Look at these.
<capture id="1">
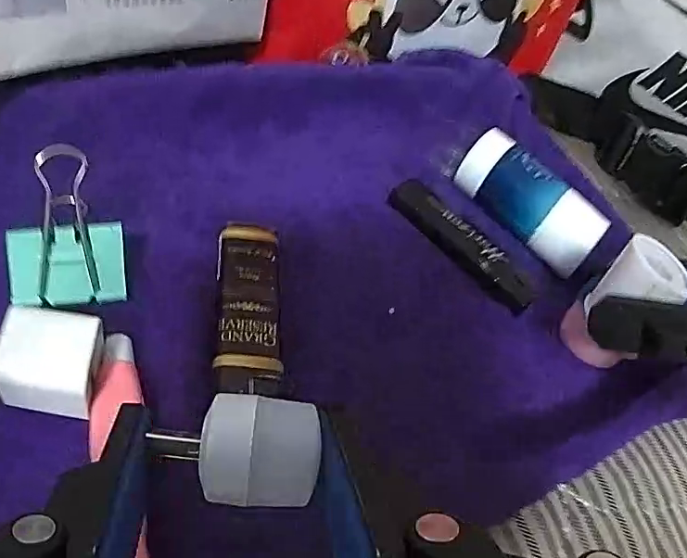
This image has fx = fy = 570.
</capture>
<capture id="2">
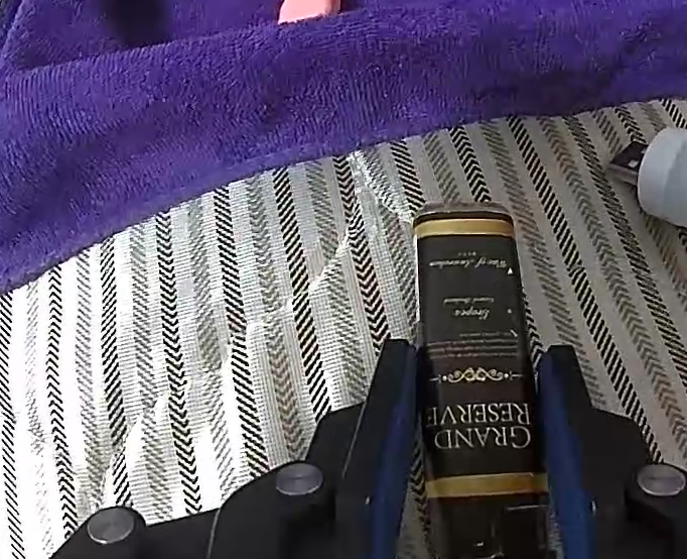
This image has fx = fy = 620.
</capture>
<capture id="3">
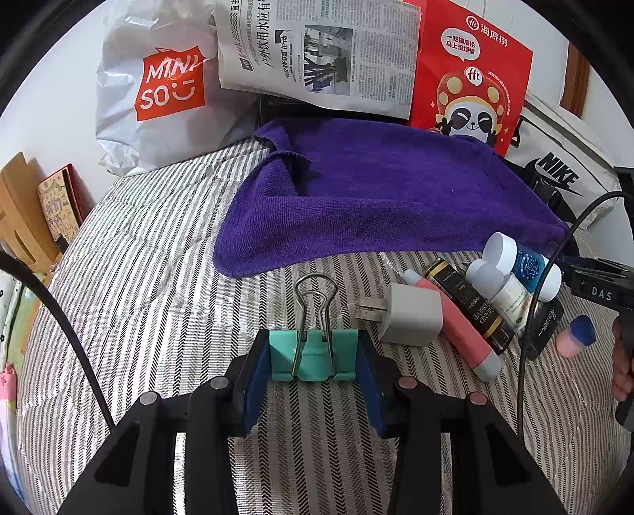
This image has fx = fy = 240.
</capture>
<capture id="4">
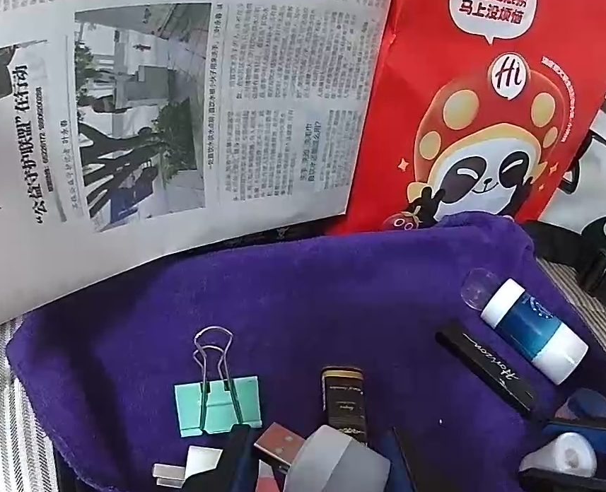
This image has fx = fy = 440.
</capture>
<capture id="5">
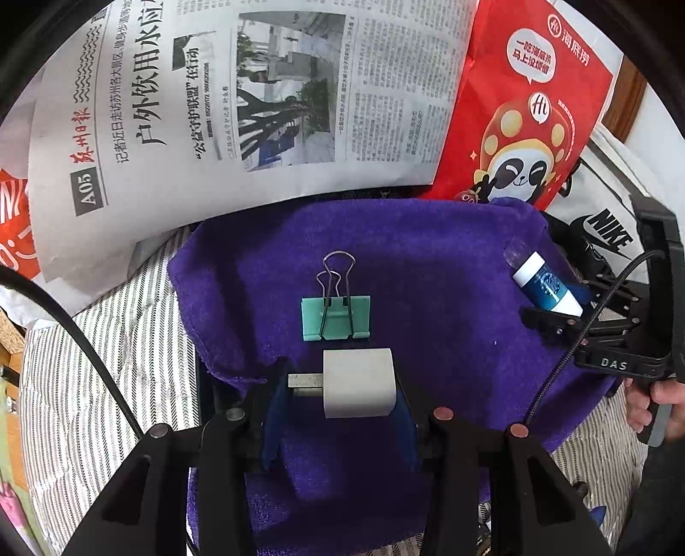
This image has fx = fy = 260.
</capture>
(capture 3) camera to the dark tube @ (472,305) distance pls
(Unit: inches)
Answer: 5.1 inches.
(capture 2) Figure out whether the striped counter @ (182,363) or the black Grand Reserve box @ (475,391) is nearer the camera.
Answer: The black Grand Reserve box.
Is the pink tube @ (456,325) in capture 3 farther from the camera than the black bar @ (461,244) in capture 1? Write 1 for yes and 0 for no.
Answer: 0
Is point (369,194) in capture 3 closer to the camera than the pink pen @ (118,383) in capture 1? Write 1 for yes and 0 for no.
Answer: 0
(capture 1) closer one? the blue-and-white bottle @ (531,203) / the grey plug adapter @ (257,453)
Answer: The grey plug adapter.
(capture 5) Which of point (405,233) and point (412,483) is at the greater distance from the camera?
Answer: Point (405,233).
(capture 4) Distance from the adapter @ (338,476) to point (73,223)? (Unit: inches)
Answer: 6.0 inches.
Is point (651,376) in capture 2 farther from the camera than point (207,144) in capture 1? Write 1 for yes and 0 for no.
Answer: 0
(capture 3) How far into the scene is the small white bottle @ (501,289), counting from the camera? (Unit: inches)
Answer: 4.8 inches.
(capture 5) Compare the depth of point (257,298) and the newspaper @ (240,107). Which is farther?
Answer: Point (257,298).
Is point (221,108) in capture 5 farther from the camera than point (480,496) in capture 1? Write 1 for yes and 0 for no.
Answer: 0
